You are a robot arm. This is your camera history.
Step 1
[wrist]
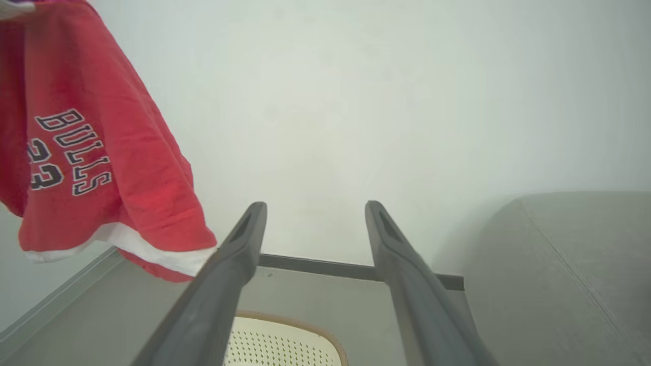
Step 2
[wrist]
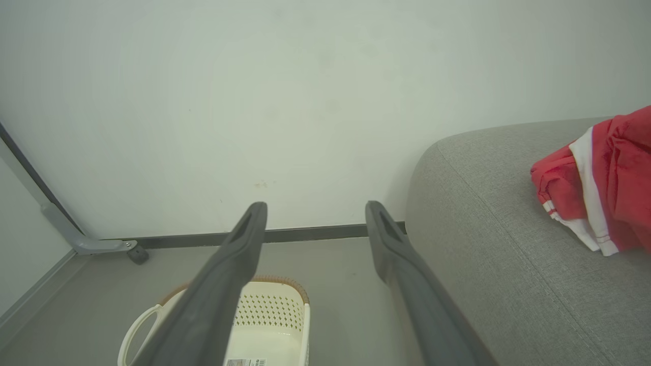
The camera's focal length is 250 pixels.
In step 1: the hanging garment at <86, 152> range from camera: 7.0 inches
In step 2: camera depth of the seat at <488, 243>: 11.2 inches
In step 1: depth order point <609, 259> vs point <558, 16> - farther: point <558, 16>
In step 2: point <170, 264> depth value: 30.1 inches
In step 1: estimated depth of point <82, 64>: 6.3 inches
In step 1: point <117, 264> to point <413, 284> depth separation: 29.9 inches
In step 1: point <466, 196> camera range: 20.6 inches
